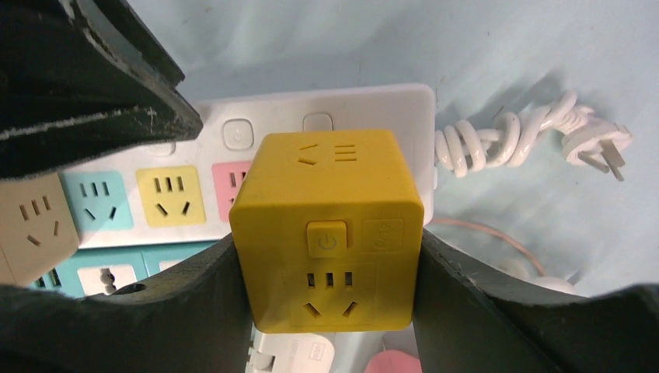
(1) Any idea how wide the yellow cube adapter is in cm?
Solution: roughly 5.8 centimeters
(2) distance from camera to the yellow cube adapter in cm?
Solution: roughly 10.0 centimeters
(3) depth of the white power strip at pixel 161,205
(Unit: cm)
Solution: roughly 18.3 centimeters
